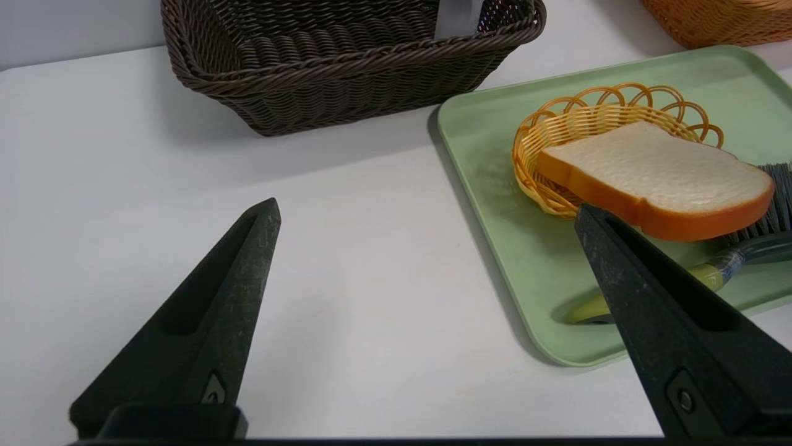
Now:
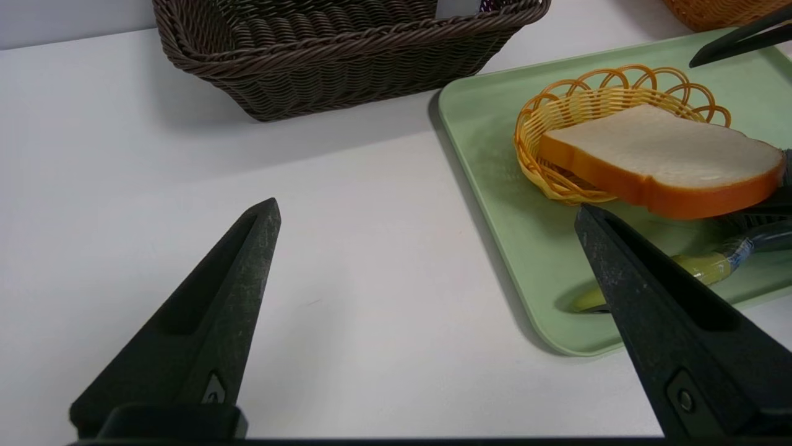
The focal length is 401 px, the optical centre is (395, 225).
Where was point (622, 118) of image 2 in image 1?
[618, 135]
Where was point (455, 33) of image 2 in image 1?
[453, 52]
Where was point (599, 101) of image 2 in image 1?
[596, 118]
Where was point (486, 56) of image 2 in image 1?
[484, 73]
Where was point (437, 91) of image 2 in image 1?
[436, 107]
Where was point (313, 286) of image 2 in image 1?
[315, 297]
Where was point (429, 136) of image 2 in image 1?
[428, 151]
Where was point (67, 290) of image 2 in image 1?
[75, 301]
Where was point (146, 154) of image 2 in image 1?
[153, 168]
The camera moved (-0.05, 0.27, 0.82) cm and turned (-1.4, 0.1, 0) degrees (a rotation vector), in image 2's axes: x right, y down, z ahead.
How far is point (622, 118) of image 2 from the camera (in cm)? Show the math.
Same point in image 1: (618, 135)
Lens distortion: small
Without the rotation = (618, 135) rotated by (1.4, -0.1, 0) degrees = (618, 125)
Disparity in y = 125 - 118 = 7 px, too small to triangulate
Depth ~ 32.6 cm
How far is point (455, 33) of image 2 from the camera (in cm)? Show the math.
Same point in image 1: (453, 52)
Lens distortion: small
Without the rotation = (453, 52) rotated by (1.4, -0.1, 0) degrees = (453, 40)
Disparity in y = 40 - 33 = 7 px, too small to triangulate
Depth ~ 29.4 cm
